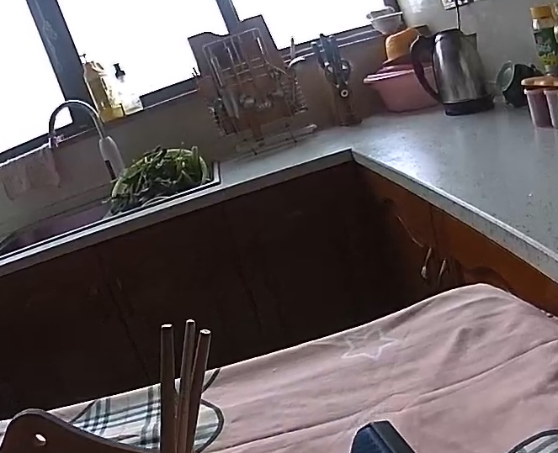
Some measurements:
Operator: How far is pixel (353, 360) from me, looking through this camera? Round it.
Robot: 0.5 meters.
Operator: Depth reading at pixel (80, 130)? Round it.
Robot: 1.7 meters.
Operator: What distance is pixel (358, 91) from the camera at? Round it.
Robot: 1.7 meters.
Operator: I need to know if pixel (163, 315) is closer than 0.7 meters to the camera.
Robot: No.
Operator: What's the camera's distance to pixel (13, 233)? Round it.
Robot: 1.7 meters.
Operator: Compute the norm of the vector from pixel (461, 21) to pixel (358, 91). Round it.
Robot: 0.4 meters.
